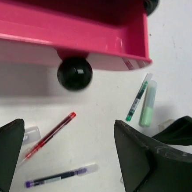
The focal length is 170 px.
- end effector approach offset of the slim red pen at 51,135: 6 cm
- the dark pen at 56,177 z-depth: 30 cm
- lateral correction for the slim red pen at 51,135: left
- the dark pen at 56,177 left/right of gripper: left
